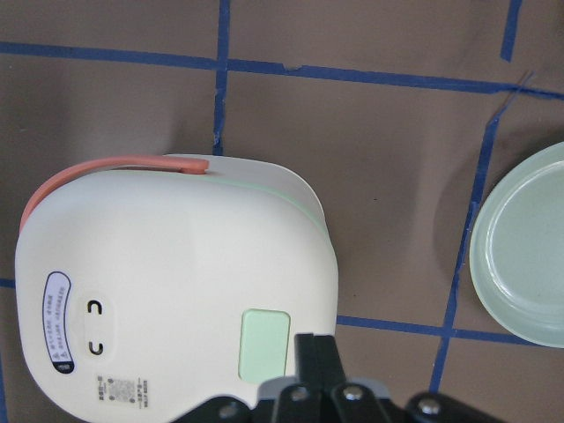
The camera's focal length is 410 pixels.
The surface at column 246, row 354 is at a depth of 9 inches.
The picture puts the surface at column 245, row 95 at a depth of 14 inches.
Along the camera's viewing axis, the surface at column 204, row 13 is 14 inches out.
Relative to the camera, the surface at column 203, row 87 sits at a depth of 15 inches.
